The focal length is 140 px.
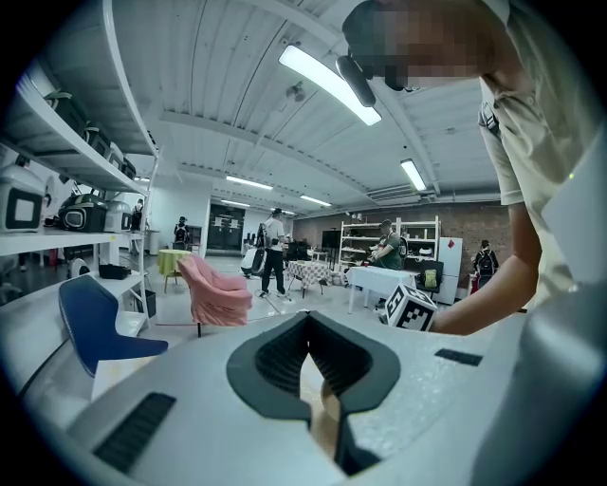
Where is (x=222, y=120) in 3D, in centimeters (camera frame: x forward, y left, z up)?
(170.7, 131.8, 195.3)

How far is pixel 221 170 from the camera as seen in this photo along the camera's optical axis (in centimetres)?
348.6

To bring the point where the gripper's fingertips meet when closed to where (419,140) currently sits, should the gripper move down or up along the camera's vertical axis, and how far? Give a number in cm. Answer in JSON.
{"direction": "up", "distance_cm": 148.2}

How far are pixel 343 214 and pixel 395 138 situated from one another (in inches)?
127.98

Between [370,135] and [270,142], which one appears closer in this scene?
[370,135]

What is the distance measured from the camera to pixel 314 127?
1.91 metres

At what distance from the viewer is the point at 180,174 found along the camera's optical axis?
10.518 feet

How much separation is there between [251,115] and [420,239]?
426.2cm

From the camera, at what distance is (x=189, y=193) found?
12.855ft

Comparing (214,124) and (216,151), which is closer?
(214,124)

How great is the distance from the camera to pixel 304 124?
1872 millimetres

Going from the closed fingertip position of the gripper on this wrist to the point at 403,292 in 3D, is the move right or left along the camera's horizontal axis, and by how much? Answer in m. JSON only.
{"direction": "right", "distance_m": 0.162}

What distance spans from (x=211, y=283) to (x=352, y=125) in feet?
9.42

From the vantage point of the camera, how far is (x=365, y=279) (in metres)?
1.98

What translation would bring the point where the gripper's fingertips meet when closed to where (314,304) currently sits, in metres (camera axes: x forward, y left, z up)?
(2.442, -0.181, -1.130)

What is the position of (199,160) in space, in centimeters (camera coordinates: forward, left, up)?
(289.8, 267.2, 205.4)

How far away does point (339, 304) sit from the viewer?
2620 millimetres

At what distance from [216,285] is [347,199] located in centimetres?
453.1

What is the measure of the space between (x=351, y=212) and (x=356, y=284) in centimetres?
331.4

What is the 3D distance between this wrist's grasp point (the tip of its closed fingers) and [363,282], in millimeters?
2167

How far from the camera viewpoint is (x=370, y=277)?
1925 mm

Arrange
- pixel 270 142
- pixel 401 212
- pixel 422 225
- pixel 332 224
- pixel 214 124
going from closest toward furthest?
pixel 214 124
pixel 270 142
pixel 422 225
pixel 401 212
pixel 332 224

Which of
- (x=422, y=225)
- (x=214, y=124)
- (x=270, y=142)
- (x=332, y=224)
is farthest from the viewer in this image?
(x=332, y=224)

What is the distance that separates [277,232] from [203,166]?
3043 mm

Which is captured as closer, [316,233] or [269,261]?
[269,261]

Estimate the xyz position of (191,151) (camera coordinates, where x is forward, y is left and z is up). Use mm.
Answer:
(2441, 2580, 2051)

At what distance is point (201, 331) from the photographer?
1.24m
